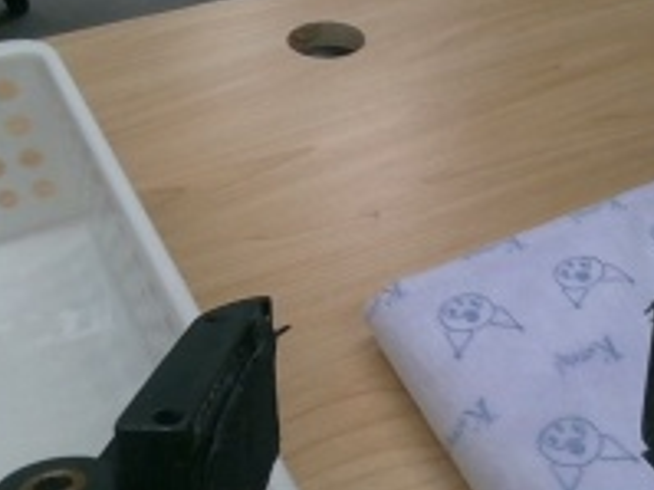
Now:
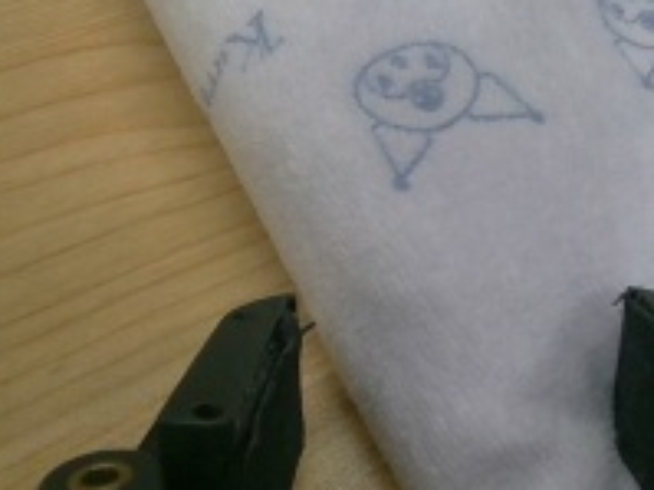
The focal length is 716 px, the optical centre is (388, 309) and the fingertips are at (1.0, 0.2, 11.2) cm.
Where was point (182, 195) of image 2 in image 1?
out of view
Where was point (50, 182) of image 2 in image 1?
[354, 484]
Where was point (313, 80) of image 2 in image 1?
[516, 439]
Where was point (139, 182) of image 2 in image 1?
[404, 483]
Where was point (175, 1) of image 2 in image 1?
[428, 386]
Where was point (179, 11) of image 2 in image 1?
[431, 392]
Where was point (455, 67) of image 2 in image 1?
[588, 431]
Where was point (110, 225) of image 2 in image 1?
out of view
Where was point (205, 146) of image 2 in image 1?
[437, 459]
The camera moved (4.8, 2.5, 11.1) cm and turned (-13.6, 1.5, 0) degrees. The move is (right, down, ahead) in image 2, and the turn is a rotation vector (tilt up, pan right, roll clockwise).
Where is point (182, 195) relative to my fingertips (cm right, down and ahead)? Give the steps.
In image 1: out of view, so can't triangulate
Estimated depth ≈ 13.8 cm
Right of the camera = (x - centre x) * depth / focal length = (182 - 388) * 13.8 / 716 = -4.0 cm
Down from the camera = (y - centre y) * depth / focal length = (195 - 309) * 13.8 / 716 = -2.2 cm
Offset = (right, down, depth) - fingertips = (-4.0, -2.2, 13.8) - (1.0, 0.2, 11.2) = (-5.0, -2.4, 2.6) cm
Would the fingertips close on that exact spot? no
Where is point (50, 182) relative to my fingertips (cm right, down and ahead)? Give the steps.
In image 1: (354, 484)
Lens distortion: small
With the camera's turn undone = (354, 484) rotated by (13.6, -1.5, 0) degrees = (336, 311)
Disparity in x = 336 - 50 = 286 px
Pixels from centre = 336 - 388 = -52 px
Depth = (focal length * move right - pixels from centre * move ahead) / disparity = (716 * 4.8 - (-52) * 11.1) / 286 = (3436.8 - (-577.2)) / 286 = 4014 / 286 = 14.0 cm
Right of the camera = (x - centre x) * depth / focal length = (50 - 388) * 14.0 / 716 = -6.6 cm
Down from the camera = (y - centre y) * depth / focal length = (182 - 309) * 14.0 / 716 = -2.5 cm
Offset = (right, down, depth) - fingertips = (-6.6, -2.5, 14.0) - (1.0, 0.2, 11.2) = (-7.6, -2.7, 2.8) cm
Would the fingertips close on that exact spot? no
